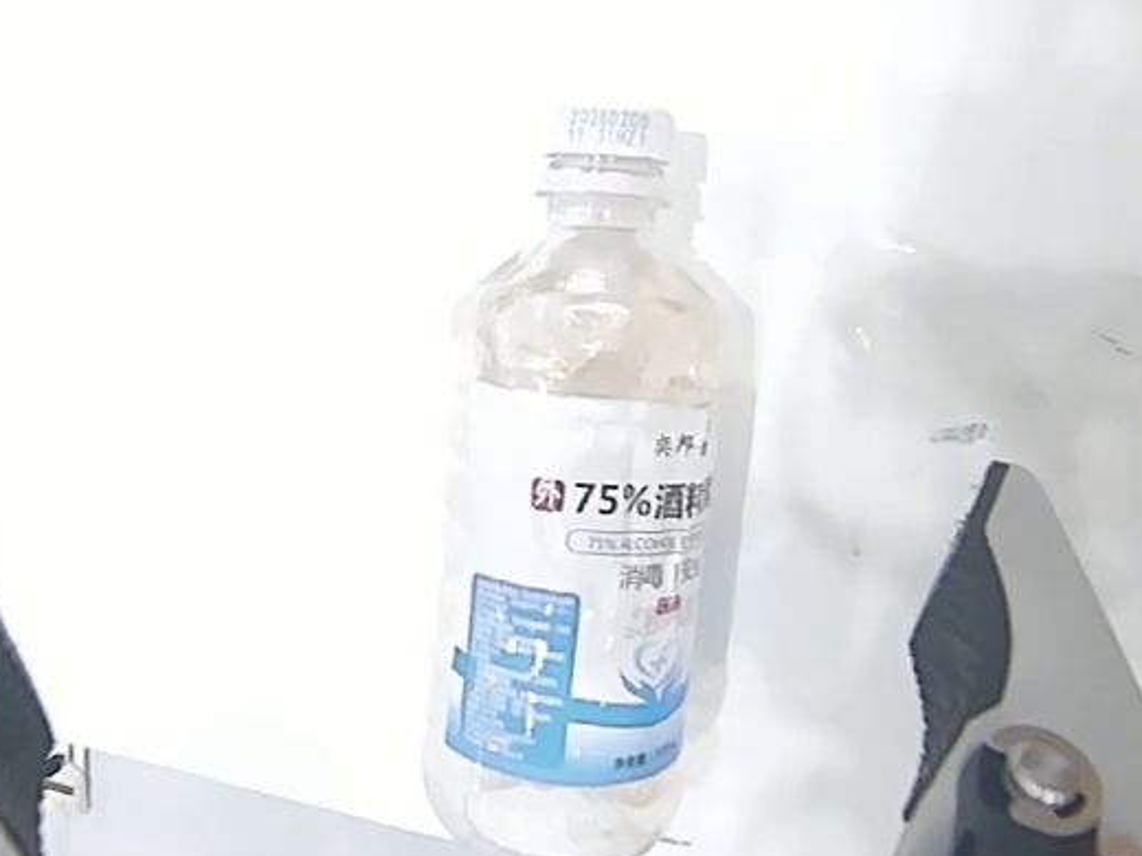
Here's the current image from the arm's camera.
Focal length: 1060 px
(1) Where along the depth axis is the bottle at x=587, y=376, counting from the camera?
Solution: 230 mm
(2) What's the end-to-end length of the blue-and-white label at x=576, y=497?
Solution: 88 mm
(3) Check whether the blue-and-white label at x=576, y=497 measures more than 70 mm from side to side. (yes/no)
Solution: no
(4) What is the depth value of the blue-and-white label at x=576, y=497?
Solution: 229 mm
